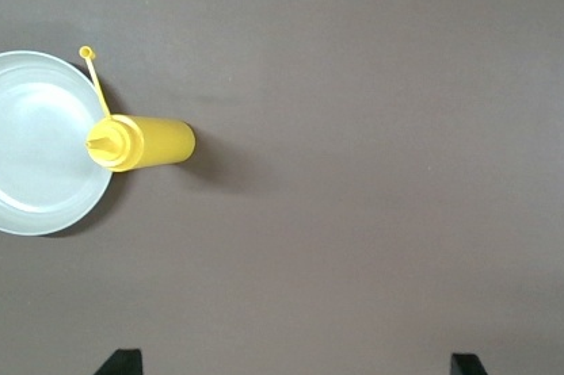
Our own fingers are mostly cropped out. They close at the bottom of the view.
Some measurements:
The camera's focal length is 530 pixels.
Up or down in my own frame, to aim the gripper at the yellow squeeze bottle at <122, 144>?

up

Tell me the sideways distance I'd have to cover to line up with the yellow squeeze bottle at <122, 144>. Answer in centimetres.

left 15.9

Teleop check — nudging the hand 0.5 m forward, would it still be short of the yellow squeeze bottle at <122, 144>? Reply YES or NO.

NO

